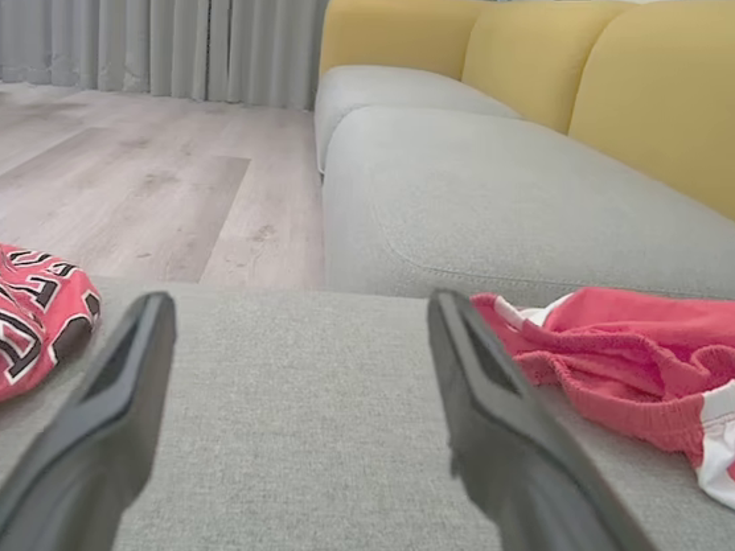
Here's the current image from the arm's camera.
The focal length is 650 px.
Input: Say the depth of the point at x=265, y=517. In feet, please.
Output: Roughly 0.9 ft
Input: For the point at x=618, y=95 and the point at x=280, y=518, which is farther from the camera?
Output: The point at x=618, y=95
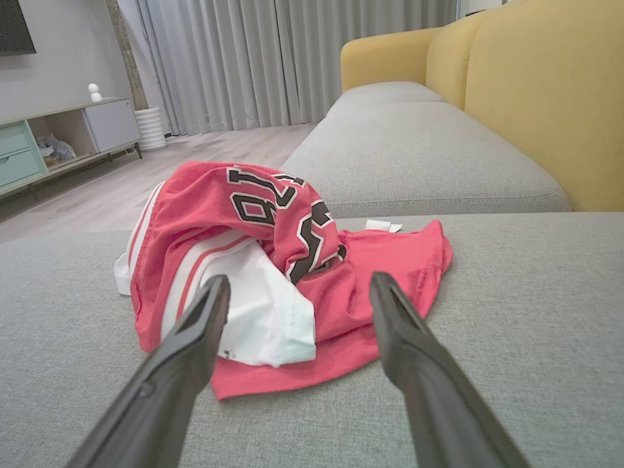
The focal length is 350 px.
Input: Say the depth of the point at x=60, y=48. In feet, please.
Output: Roughly 8.5 ft
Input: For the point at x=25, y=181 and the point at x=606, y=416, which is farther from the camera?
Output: The point at x=25, y=181
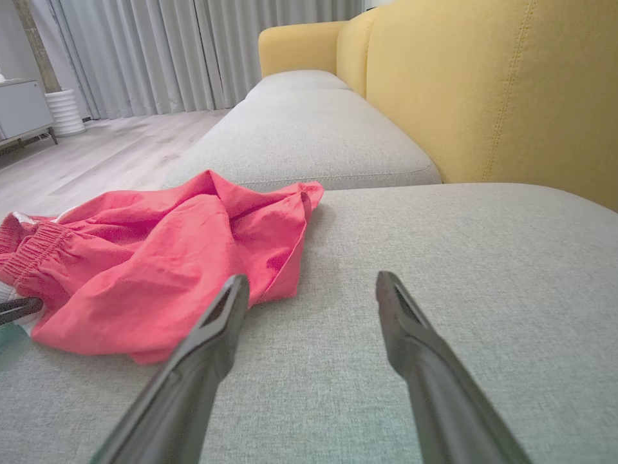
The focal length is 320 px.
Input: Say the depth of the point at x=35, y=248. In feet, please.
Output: Roughly 0.7 ft
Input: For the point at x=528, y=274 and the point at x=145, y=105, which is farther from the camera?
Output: The point at x=145, y=105
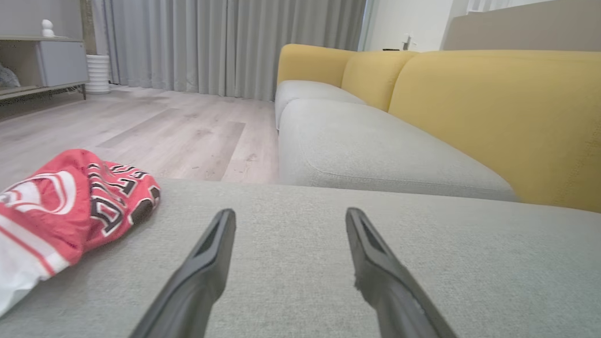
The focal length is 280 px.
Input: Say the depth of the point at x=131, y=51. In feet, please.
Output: Roughly 10.9 ft
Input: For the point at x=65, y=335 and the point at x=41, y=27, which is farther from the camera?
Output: The point at x=41, y=27
